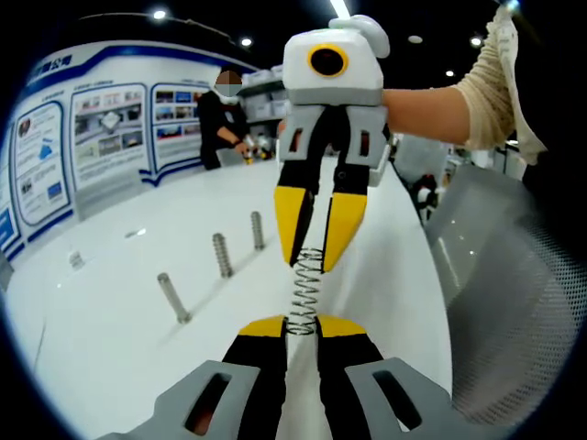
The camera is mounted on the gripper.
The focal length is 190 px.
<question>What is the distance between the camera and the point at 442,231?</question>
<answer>Around 29.8 cm.</answer>
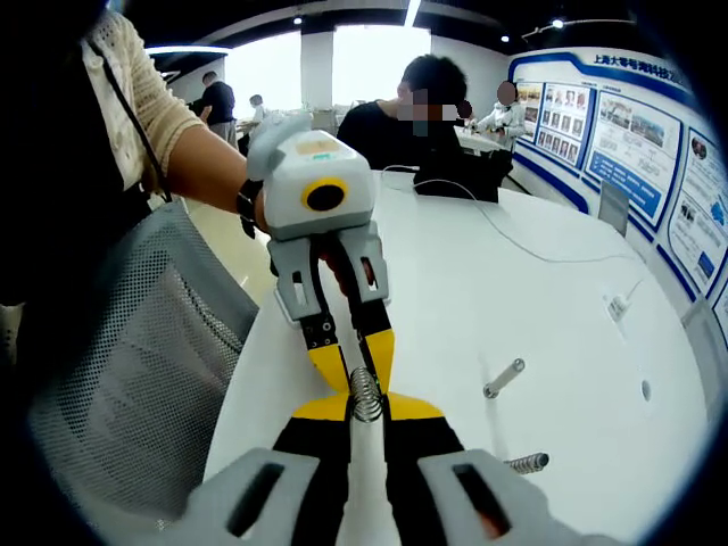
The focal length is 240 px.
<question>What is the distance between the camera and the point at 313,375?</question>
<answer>Around 21.2 cm.</answer>
